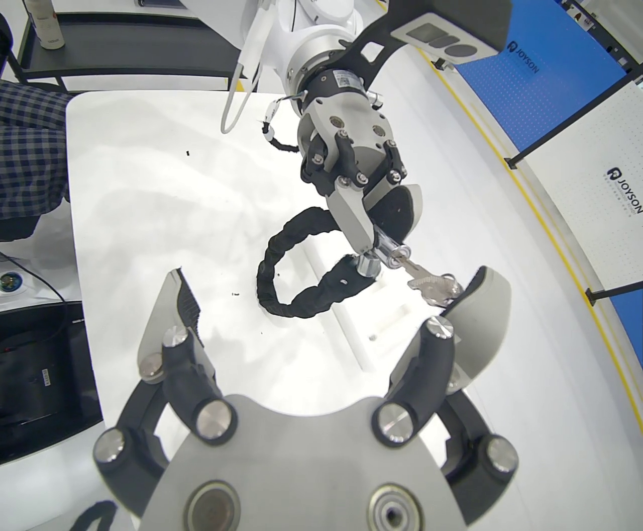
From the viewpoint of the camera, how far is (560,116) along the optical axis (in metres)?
1.954

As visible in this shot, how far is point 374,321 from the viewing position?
44.7cm

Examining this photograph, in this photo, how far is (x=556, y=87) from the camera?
1.906 m

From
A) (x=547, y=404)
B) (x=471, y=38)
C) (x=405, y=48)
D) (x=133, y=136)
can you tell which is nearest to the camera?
(x=471, y=38)

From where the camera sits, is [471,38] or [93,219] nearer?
[471,38]

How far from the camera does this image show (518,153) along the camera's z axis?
2336mm

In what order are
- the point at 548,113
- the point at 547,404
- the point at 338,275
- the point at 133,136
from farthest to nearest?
the point at 548,113 → the point at 547,404 → the point at 133,136 → the point at 338,275

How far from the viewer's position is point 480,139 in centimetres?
234.8

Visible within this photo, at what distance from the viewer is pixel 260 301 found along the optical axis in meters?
0.401

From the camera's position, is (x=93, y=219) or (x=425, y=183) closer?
(x=93, y=219)

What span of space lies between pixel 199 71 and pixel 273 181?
26.11 inches

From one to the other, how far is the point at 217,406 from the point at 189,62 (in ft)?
3.706

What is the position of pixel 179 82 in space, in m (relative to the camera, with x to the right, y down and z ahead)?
(-0.684, -0.926, 1.200)

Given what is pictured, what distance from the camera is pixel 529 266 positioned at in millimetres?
1802

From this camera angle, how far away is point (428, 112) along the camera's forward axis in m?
2.145

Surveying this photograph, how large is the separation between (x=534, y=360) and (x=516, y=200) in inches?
57.63

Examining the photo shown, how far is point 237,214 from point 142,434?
425mm

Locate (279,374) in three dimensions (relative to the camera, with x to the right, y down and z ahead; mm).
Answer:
(-52, 188, 389)

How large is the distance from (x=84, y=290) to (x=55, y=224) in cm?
58.6

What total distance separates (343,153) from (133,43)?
1110 millimetres

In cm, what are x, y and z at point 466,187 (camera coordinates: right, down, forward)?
(127.3, -58.6, 189.0)

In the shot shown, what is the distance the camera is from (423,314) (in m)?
0.488
